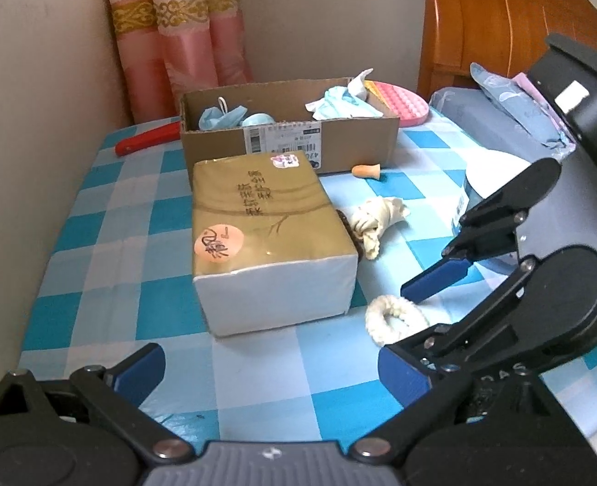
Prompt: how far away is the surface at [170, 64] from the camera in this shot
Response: 52.2 cm

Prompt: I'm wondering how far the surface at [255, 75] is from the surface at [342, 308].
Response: 110.0 cm

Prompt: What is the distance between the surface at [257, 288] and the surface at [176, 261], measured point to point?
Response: 10.9 cm

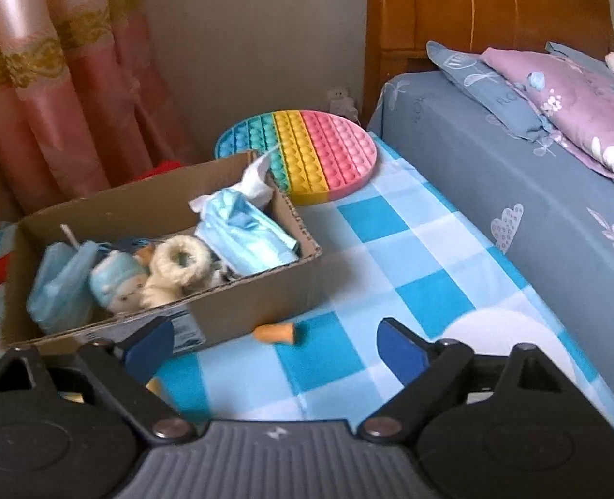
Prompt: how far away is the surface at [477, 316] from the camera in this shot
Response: 19.2 cm

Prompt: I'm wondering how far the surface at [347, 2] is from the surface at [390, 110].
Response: 38.4 cm

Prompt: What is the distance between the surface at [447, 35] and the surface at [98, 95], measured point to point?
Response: 100.8 cm

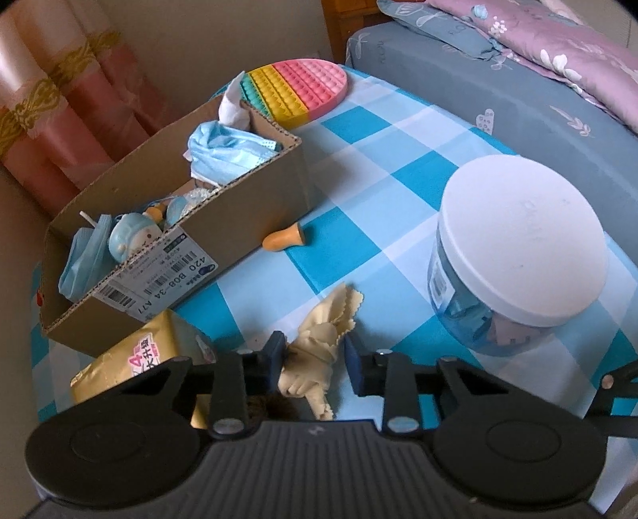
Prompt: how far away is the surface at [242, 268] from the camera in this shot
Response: 21.8 cm

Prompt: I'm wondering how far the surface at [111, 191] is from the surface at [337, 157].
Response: 22.0 cm

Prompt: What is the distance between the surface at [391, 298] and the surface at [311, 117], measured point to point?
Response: 22.4 cm

